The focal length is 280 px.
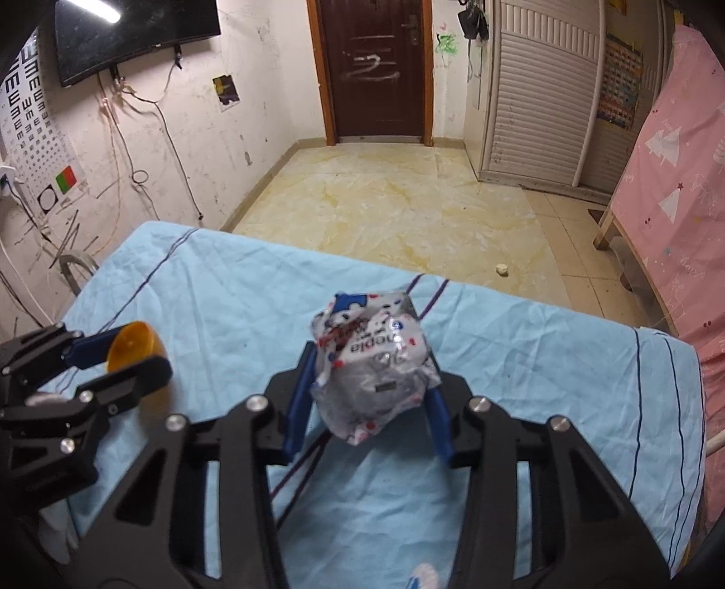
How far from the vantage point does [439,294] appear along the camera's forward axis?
0.155 m

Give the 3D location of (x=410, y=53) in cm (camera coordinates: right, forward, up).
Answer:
(31.9, 153.7, 174.0)

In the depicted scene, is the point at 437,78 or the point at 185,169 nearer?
the point at 185,169

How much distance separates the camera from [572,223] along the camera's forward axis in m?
1.349

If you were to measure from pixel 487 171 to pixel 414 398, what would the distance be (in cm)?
186.0

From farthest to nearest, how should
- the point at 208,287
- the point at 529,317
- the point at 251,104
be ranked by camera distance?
1. the point at 251,104
2. the point at 208,287
3. the point at 529,317

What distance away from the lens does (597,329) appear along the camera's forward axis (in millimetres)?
126

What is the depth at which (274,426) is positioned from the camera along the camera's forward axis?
70 millimetres

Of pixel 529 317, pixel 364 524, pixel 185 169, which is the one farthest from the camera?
pixel 185 169

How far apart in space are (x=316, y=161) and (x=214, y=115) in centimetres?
96.3

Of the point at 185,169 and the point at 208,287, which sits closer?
the point at 208,287

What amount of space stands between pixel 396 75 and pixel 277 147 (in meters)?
1.095

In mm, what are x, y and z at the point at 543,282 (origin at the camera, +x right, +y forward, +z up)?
(791, 1084, 17)

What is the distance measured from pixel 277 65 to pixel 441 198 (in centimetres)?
168.1

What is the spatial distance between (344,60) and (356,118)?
54.3 cm

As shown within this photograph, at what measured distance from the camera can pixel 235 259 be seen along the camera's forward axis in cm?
18.9

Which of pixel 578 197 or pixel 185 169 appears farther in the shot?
pixel 578 197

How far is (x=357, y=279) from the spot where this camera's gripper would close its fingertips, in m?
0.056

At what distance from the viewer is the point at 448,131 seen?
1.983 meters

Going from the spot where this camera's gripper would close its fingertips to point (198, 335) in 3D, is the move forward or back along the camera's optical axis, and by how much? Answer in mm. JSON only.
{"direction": "forward", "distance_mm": 20}

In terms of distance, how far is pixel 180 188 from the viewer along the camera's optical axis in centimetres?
102.1

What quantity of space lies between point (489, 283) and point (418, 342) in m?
1.120

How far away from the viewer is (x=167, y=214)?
96.8 centimetres

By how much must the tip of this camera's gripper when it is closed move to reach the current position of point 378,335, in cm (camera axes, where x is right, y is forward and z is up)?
(0.3, -2.5, 1.8)

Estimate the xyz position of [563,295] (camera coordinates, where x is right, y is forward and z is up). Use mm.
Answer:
(875, 1027, -42)

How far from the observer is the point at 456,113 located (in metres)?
1.831

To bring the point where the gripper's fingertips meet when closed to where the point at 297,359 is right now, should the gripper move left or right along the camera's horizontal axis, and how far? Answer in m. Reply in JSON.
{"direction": "left", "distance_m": 0.037}
